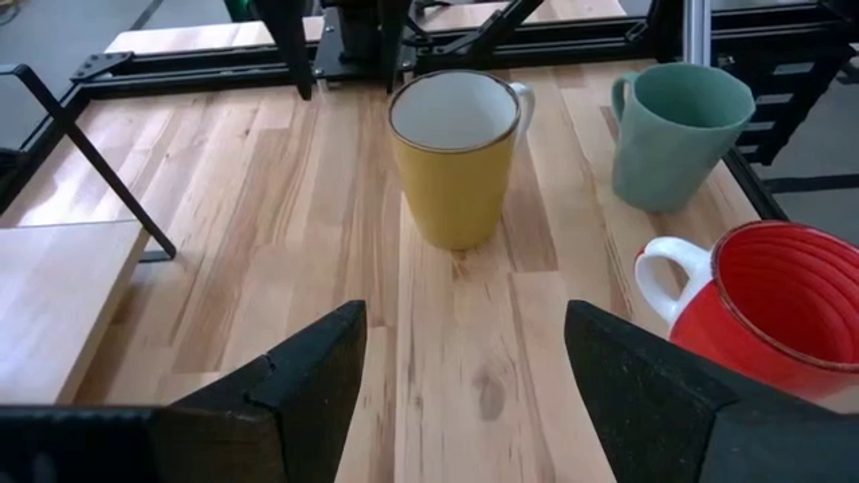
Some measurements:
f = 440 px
Not the length, the width: how wide is the mug @ (461,113)?
8.8 cm
Which is closest to the camera between the white handle @ (666,247) and the mug @ (461,113)?
Pretty sure it's the white handle.
How far does the mug @ (461,113) extend at its longest?
13.5 cm or so.
How far is the mug @ (461,113) from the white handle @ (666,247)?
About 16.6 cm apart.
